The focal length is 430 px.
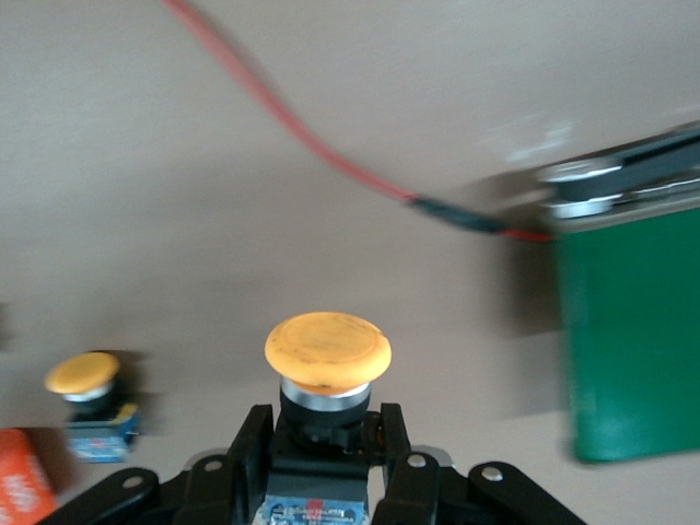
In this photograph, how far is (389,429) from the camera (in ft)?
0.45

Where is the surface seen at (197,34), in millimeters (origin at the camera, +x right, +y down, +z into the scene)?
(-84, -125, 226)

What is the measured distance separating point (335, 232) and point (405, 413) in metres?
0.15

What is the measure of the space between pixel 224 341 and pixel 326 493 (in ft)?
0.61

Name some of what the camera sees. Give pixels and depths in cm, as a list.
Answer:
- orange cylinder (22, 481): 31.7 cm
- yellow-capped button (327, 361): 12.3 cm

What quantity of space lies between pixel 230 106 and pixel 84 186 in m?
0.10

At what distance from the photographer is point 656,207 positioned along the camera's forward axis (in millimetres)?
193

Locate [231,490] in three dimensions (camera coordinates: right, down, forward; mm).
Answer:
(-30, 55, 105)

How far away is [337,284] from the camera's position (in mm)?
282

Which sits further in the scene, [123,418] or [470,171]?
[123,418]

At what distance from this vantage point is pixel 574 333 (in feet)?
0.72

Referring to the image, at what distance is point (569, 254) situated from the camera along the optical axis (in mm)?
204

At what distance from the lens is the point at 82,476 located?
354 mm

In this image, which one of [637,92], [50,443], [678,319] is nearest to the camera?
[678,319]

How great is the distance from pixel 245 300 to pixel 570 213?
20.2 centimetres

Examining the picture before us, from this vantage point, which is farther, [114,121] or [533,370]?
[533,370]

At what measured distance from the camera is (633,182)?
193 millimetres

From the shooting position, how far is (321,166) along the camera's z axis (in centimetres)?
25.2
